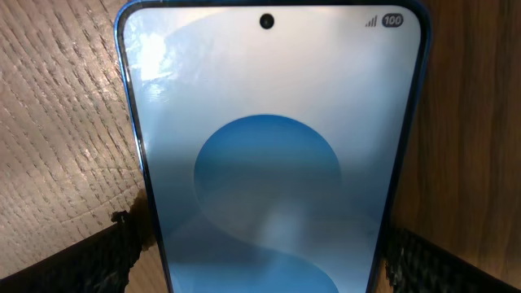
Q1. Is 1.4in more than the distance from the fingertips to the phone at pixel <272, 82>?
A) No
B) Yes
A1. A

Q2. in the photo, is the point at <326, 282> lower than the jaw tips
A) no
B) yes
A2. B

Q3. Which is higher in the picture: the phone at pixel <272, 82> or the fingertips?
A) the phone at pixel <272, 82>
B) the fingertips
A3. A

